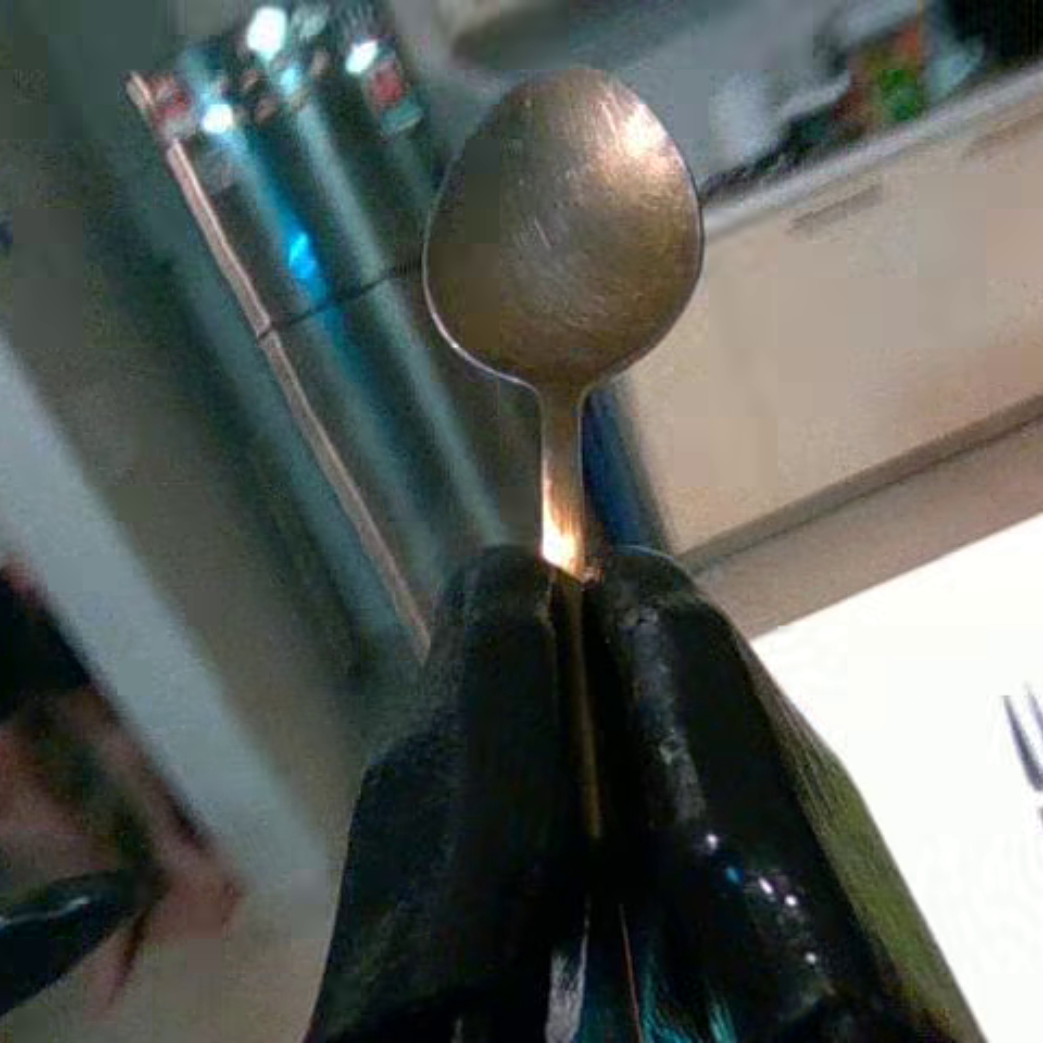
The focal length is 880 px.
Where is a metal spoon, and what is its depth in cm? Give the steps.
Location: (568, 220)
Edges: (422, 268), (652, 347)
Size in the image = √((652 − 422)² + (347 − 268)²) = 243 px
Actual size ≈ 3.7 cm
Depth = focal length × actual size / size in the image = 880 × 3.7 / 243 = 13.4 cm
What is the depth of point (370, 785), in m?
0.066
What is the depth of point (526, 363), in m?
0.128
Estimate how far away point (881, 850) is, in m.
0.063
